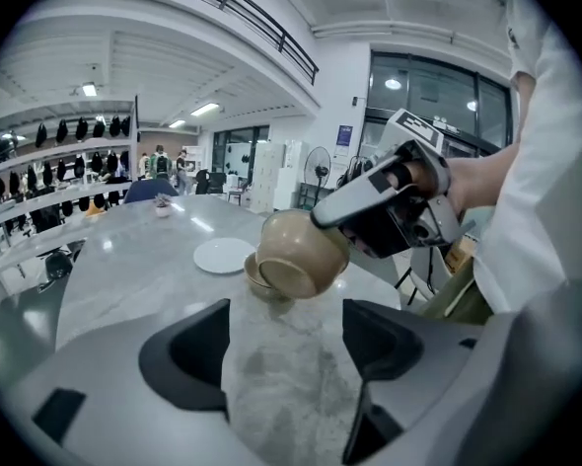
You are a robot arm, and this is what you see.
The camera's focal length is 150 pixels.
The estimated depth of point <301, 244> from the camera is 128 mm.
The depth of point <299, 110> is 2762 mm.
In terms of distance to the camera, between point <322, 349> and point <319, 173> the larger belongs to point <319, 173>.
